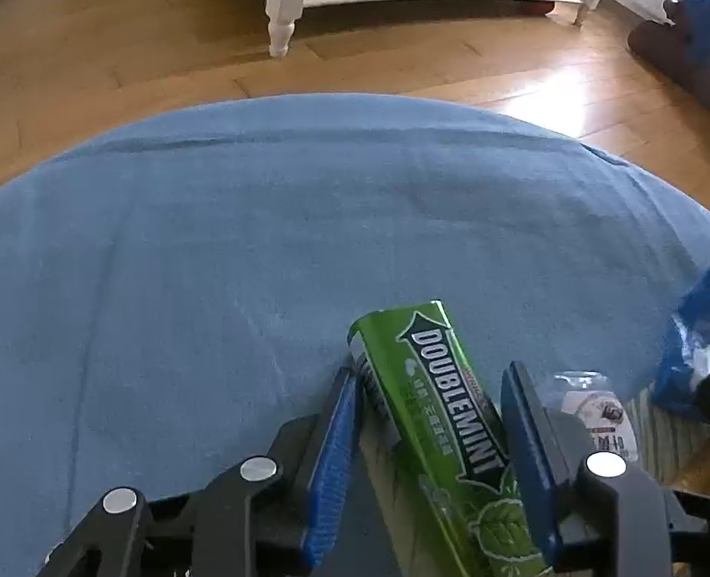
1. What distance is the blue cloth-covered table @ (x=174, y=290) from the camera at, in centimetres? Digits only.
14
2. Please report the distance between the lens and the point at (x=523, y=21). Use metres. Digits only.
1.94
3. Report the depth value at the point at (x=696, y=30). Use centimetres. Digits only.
171
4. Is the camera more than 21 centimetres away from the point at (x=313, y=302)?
No
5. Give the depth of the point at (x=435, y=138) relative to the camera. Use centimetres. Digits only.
19
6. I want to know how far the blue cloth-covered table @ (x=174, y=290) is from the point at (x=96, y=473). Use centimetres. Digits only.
6
